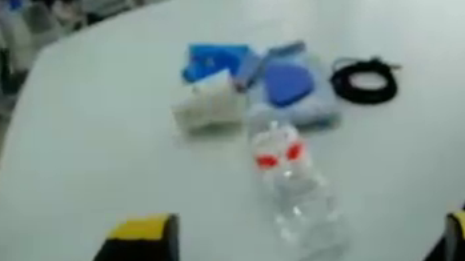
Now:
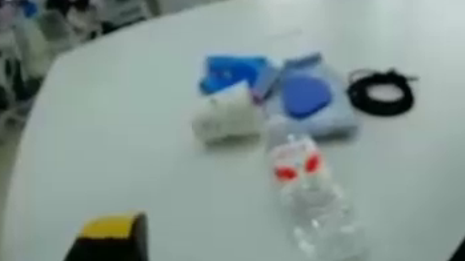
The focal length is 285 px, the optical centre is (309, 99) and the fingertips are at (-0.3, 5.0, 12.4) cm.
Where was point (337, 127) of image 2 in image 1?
[320, 115]
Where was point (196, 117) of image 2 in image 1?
[178, 106]
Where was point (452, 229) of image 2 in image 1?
[434, 220]
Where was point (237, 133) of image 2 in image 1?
[219, 121]
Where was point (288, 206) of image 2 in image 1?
[270, 194]
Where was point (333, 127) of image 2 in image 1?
[316, 115]
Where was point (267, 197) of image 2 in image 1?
[248, 185]
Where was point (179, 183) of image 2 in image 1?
[162, 172]
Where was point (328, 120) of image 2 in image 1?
[310, 108]
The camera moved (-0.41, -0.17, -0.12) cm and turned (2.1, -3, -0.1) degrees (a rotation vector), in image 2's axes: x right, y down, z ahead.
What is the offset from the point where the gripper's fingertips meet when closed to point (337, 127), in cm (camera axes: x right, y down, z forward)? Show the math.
In image 1: (320, 115)
Lens distortion: small
Without the rotation = (320, 115) rotated by (-2.1, 3, 0.1) degrees = (335, 126)
Disparity in x = 335 − 337 = -2 px, too small to triangulate
Depth by eye ≈ 35.5 cm
Right of the camera = (x − centre x) × depth / focal length = (337 − 309) × 35.5 / 285 = 3.5 cm
Down from the camera = (y − centre y) × depth / focal length = (127 − 99) × 35.5 / 285 = 3.5 cm
Offset = (right, down, depth) − fingertips = (3.5, 3.5, 35.5) − (-0.3, 5.0, 12.4) = (3.8, -1.5, 23.1) cm
Would closing now pinch that exact spot? no
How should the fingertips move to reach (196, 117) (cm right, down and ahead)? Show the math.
In image 1: (178, 106)
Lens distortion: too large to triangulate
Depth by eye ≈ 33.2 cm
Right of the camera ≈ -13.9 cm
Down from the camera ≈ 2.3 cm
Offset = (right, down, depth) − fingertips = (-13.9, 2.3, 33.2) − (-0.3, 5.0, 12.4) = (-13.6, -2.7, 20.8) cm
Would closing now pinch that exact spot? no
